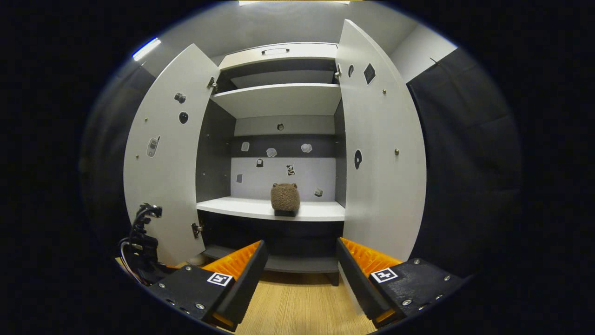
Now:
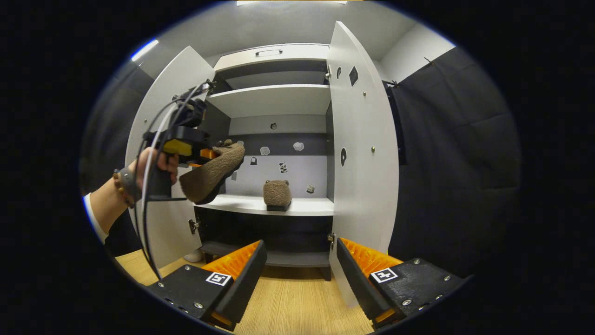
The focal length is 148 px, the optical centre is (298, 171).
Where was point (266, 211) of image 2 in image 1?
[273, 216]
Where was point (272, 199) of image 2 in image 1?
[281, 204]
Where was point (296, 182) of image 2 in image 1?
[304, 185]
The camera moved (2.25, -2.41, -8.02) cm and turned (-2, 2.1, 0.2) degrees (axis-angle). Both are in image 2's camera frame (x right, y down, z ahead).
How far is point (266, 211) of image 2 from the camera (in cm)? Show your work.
In image 1: (273, 216)
Lens distortion: too large to triangulate
Estimated depth ≈ 38.9 cm
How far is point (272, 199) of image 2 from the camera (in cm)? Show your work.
In image 1: (281, 204)
Lens distortion: small
Without the rotation = (281, 204) rotated by (2, -2.1, -0.2) degrees = (276, 199)
Parallax in x = 276 − 272 = 4 px, too small to triangulate
Estimated depth ≈ 37.0 cm
